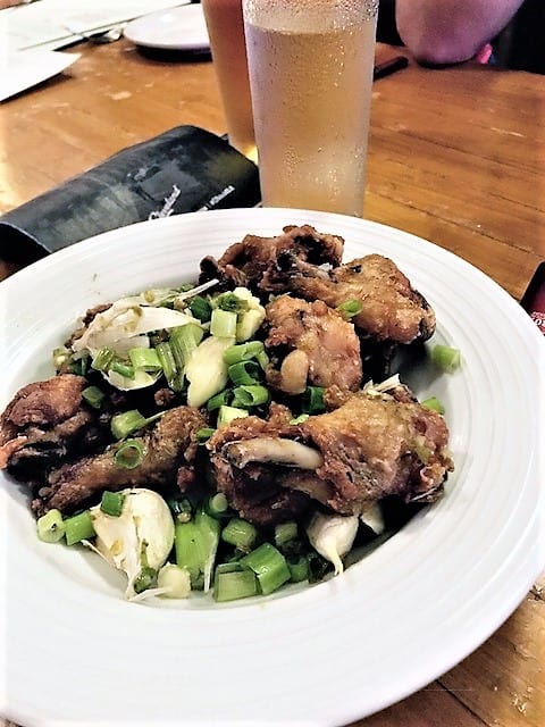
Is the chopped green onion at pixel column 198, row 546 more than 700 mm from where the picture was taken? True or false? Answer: false
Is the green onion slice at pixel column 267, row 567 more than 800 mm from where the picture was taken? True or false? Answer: false
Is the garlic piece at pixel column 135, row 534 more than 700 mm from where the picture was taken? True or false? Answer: false
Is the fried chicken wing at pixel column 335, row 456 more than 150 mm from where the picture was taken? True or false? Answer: true
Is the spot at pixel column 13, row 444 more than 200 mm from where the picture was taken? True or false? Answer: true
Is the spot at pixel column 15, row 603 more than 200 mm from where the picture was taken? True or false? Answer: true
